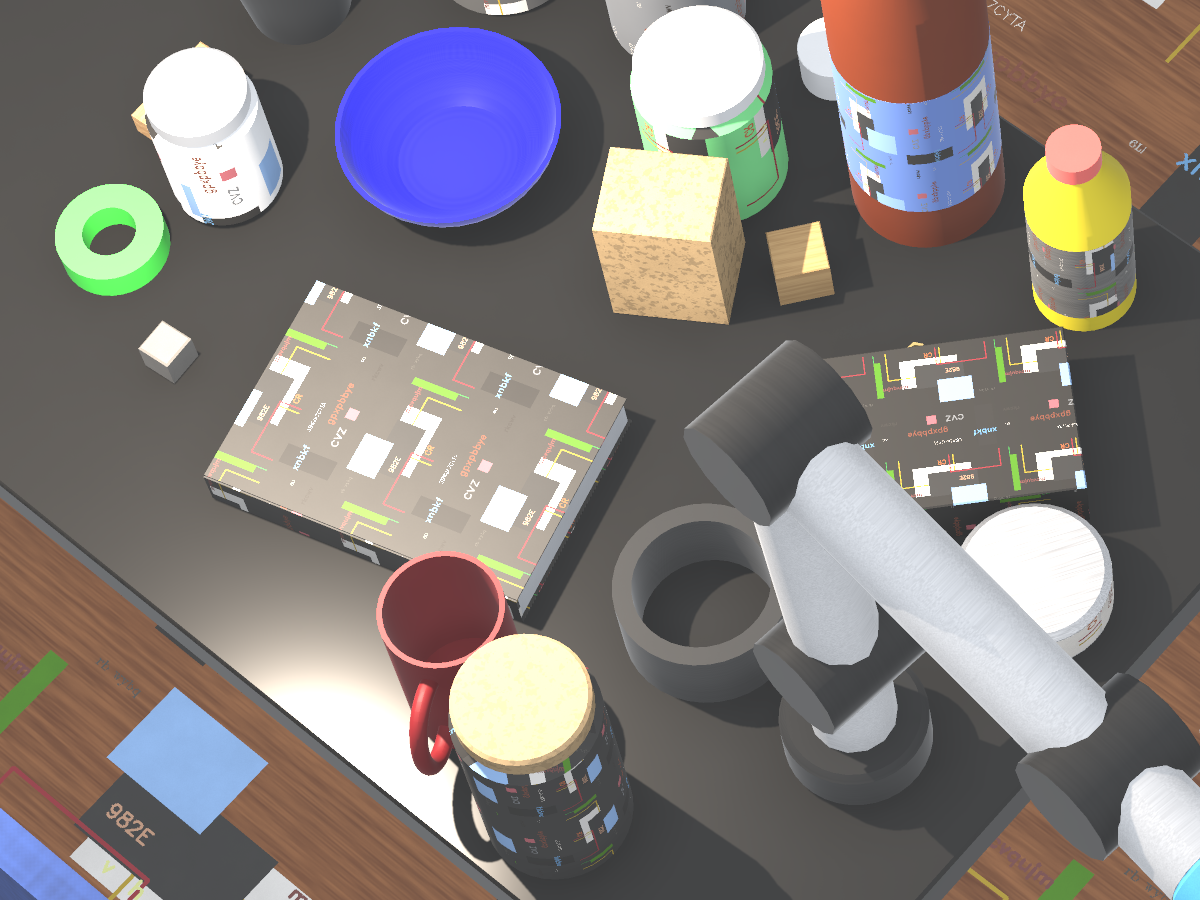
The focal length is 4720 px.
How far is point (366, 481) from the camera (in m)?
2.63
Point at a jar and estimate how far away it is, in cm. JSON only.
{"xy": [212, 136], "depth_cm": 266.2}
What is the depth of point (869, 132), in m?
2.58
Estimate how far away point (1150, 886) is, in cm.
325.5
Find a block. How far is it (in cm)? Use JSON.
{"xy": [168, 352], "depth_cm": 268.7}
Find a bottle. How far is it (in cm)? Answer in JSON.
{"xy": [1080, 232], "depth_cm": 254.7}
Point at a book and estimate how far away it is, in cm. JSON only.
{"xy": [417, 444], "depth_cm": 263.3}
